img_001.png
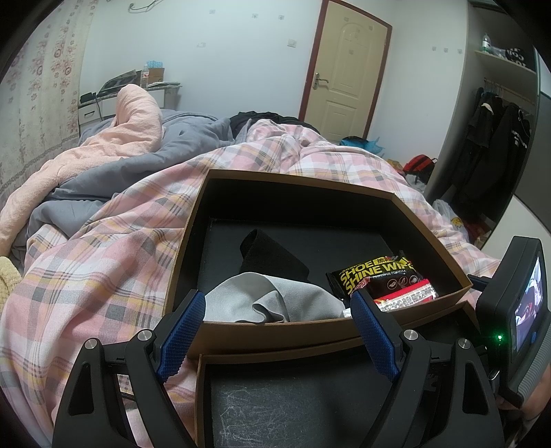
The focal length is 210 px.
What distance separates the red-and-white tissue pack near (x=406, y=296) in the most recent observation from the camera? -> 181 mm
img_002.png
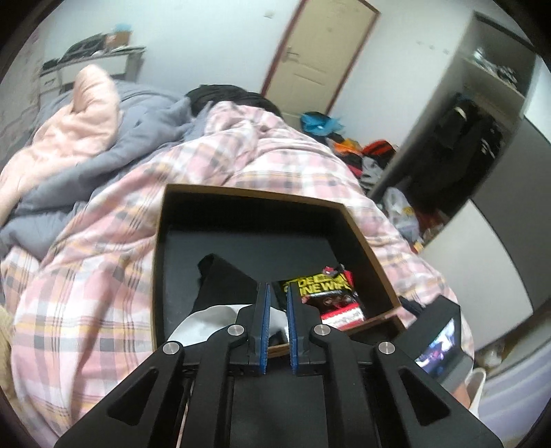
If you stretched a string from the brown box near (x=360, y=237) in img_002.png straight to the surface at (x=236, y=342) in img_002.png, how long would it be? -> 328 mm
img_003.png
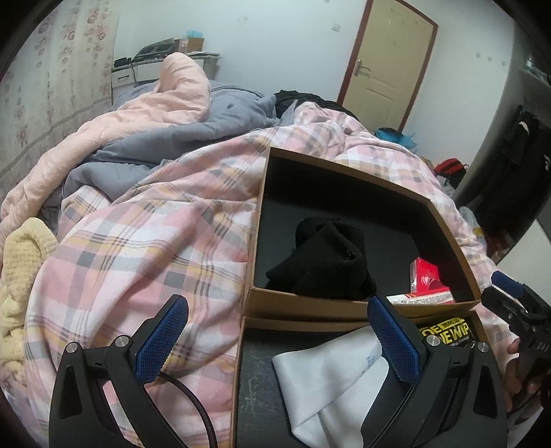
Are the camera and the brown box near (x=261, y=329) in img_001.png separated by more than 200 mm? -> no
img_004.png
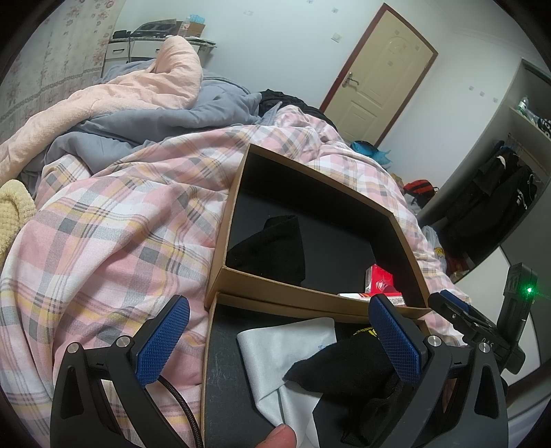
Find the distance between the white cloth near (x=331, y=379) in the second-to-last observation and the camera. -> 134 mm
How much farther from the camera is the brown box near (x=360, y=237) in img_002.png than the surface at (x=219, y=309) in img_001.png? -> 205 mm
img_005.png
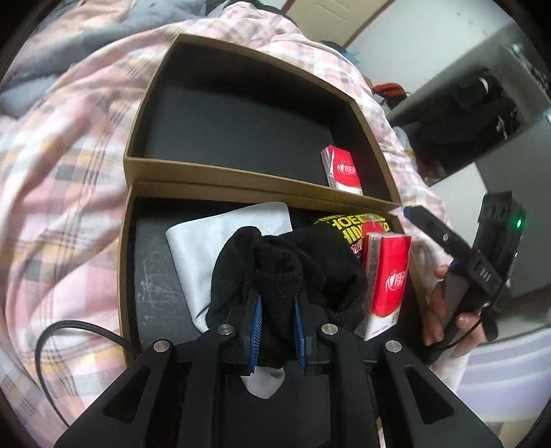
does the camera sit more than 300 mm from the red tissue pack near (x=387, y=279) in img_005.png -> no
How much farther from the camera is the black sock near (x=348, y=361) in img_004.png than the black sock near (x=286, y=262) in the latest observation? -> 36 mm
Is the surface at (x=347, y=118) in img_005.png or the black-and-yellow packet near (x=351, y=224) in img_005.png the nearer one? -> the black-and-yellow packet near (x=351, y=224) in img_005.png
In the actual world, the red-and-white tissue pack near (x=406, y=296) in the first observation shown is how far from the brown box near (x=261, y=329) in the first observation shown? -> 156 mm
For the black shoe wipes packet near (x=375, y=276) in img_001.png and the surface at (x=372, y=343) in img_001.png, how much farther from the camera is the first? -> 149 mm
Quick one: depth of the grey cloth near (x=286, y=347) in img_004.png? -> 175 mm
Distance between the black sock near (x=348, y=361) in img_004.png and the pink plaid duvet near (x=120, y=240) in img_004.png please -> 212 mm
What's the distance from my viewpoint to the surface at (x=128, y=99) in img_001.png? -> 343 mm
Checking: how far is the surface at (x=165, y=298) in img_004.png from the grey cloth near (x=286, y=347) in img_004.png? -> 114 mm
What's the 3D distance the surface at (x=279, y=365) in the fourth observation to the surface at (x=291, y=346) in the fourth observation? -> 23 mm
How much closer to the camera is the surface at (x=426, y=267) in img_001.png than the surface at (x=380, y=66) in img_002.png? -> 1192 mm
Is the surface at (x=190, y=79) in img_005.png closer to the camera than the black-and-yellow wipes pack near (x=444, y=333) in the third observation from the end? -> no
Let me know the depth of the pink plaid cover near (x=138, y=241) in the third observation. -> 144 mm
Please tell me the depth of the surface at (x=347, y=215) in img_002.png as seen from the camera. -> 384 mm
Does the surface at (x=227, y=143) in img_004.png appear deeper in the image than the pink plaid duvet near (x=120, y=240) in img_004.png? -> yes
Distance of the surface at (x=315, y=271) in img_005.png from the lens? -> 125 mm
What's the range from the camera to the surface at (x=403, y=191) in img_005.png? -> 308 mm
